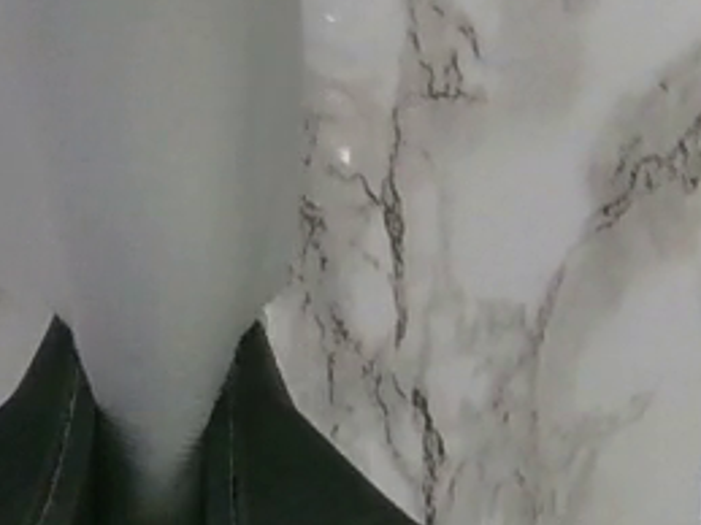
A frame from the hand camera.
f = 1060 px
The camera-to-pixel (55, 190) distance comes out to 11cm.
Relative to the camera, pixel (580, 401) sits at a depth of 24cm.
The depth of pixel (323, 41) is 21cm.
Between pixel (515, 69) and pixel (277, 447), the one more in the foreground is pixel (277, 447).
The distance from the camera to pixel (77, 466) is 9cm.
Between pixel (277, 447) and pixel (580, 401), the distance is 15cm.
